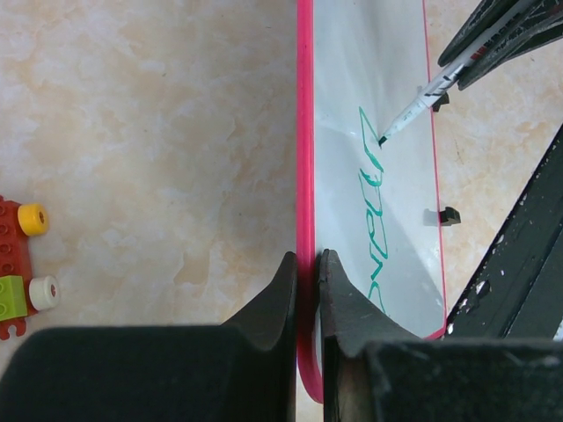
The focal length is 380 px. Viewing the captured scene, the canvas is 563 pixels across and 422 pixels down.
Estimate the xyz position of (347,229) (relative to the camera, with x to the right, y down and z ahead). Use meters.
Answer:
(0.031, 0.008, 0.174)

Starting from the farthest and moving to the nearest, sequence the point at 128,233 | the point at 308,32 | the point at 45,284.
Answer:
the point at 128,233 > the point at 45,284 > the point at 308,32

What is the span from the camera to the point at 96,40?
0.395m

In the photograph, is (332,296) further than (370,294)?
No

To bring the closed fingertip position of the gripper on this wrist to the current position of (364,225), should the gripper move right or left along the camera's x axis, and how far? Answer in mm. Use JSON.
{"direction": "right", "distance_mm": 31}

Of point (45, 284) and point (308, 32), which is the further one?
point (45, 284)

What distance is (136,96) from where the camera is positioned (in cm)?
39.1

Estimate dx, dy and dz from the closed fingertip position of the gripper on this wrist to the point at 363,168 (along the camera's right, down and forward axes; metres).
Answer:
(0.033, -0.043, 0.056)

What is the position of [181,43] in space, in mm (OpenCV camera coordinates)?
(-105, -177, 409)

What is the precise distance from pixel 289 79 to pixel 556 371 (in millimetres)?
424

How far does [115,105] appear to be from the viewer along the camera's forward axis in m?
0.386

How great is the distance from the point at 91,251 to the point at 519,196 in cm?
47.8

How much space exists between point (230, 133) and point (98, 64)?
145mm

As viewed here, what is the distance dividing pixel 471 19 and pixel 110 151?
326 millimetres

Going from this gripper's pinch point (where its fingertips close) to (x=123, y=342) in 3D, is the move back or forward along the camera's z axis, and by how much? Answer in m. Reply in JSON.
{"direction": "back", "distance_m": 0.114}

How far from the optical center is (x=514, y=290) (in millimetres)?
419

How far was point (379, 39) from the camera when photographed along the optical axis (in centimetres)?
26.2

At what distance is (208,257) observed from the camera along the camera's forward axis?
0.373 m

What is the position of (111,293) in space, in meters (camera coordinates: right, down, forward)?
(-0.152, 0.074, 0.353)

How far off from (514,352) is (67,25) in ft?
1.554

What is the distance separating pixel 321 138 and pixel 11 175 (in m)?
0.327

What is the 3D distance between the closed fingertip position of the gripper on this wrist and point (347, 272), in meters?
0.028

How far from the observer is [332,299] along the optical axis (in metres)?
0.096

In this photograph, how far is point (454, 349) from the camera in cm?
3.2

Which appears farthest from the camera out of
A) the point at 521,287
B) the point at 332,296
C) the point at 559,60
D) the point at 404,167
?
the point at 559,60

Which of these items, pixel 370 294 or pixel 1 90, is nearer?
pixel 370 294

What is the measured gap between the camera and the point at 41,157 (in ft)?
1.200
